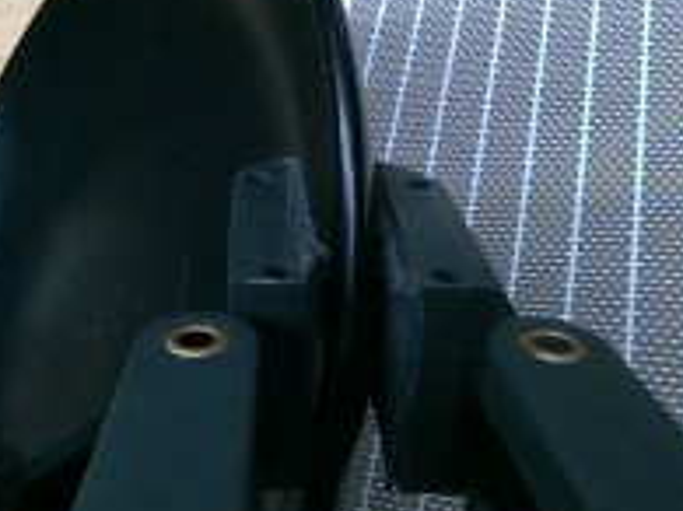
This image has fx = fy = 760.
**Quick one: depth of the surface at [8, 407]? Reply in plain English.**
Looks like 7.5 inches.

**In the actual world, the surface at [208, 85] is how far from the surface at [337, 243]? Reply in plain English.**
About 3.8 inches.

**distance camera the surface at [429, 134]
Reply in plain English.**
Roughly 8.4 inches from the viewpoint.

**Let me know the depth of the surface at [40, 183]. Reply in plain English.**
8.2 inches from the camera.

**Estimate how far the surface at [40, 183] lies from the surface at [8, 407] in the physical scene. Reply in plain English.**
approx 2.4 inches

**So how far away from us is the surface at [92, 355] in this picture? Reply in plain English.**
The depth is 7.2 inches.

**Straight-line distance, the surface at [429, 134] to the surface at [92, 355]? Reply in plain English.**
My estimate is 4.2 inches.

